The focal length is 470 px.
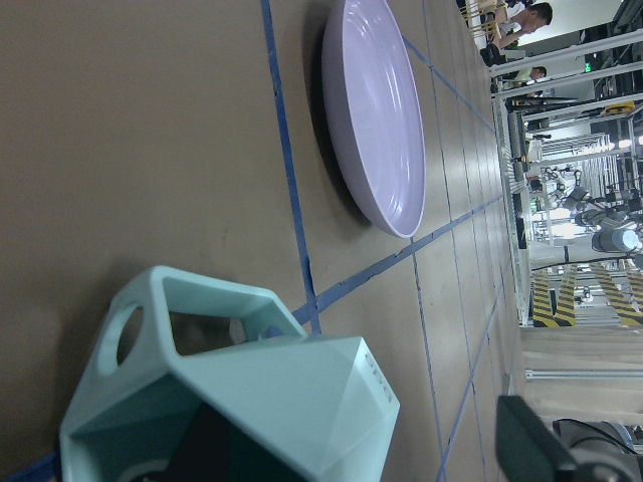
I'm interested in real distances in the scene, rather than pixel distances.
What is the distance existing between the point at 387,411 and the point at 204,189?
0.12m

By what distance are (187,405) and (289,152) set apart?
0.15m

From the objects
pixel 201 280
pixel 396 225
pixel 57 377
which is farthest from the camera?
pixel 396 225

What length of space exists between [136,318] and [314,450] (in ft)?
0.25

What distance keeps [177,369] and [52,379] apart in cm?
4.3

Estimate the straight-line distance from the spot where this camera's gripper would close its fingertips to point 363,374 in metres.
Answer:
0.01

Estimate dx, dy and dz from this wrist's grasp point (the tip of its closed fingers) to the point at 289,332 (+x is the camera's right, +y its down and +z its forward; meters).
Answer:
(-0.027, -0.020, 0.034)

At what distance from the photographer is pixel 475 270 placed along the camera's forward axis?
2.950 feet

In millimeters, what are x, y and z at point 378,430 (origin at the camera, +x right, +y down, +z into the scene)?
(18, 62, 153)

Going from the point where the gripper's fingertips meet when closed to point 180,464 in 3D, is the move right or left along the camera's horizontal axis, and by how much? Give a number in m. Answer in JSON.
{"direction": "left", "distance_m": 0.047}

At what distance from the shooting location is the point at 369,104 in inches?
15.31

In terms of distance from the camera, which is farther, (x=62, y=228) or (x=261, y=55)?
(x=261, y=55)

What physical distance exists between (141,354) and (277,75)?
0.621 ft

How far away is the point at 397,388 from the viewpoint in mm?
394

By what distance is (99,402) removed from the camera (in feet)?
0.40

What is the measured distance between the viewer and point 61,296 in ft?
0.44

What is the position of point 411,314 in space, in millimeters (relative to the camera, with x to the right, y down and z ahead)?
(86, 71, 461)

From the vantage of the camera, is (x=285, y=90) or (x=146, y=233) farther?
(x=285, y=90)

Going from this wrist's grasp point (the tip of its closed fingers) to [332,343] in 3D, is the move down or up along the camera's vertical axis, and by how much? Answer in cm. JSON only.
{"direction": "up", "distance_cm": 1.9}

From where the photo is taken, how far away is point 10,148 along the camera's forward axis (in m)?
0.12

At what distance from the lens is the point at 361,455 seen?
130 mm

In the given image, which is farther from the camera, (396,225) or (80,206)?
(396,225)

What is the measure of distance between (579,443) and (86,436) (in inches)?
43.55

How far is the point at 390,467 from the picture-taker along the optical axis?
1.177 feet

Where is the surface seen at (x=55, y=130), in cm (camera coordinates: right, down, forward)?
(-7.9, -3.3, 13.7)

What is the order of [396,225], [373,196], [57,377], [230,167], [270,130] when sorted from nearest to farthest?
1. [57,377]
2. [230,167]
3. [270,130]
4. [373,196]
5. [396,225]

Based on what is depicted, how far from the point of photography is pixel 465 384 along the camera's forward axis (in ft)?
2.22
